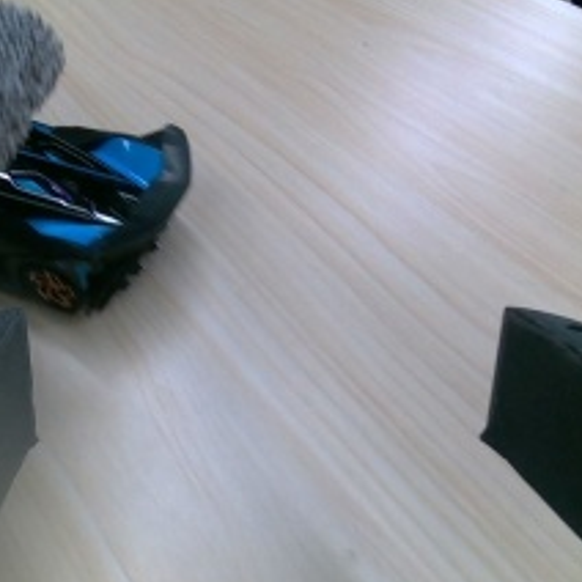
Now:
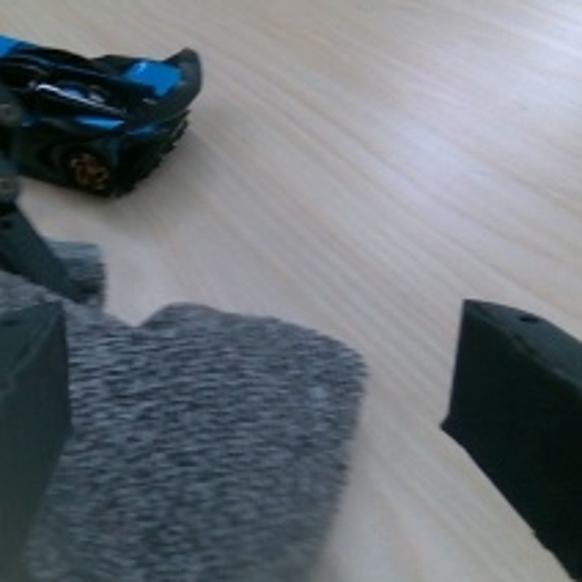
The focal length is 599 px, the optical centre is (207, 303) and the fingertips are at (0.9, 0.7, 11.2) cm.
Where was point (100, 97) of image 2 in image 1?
[65, 191]
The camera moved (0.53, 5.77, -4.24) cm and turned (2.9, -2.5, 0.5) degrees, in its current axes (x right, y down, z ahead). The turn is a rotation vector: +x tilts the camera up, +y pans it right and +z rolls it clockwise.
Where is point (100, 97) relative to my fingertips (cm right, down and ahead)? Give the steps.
Match in image 1: (65, 191)
Lens distortion: small
With the camera's turn undone = (65, 191) rotated by (-2.9, 2.5, -0.5) degrees = (93, 224)
Parallax in y = 224 - 97 = 127 px
Pixels from centre = 224 - 303 = -79 px
Depth = (focal length * move down - pixels from centre * move ahead) / parallax = (599 * 5.77 - (-79) * (-4.24)) / 127 = (3456.23 - 334.96) / 127 = 3121.27 / 127 = 24.6 cm
Right of the camera = (x - centre x) * depth / focal length = (100 - 207) * 24.6 / 599 = -4.4 cm
Down from the camera = (y - centre y) * depth / focal length = (97 - 303) * 24.6 / 599 = -8.5 cm
Offset = (right, down, depth) - fingertips = (-4.4, -8.5, 24.6) - (0.9, 0.7, 11.2) = (-5.3, -9.2, 13.4) cm
Between the fingers? no
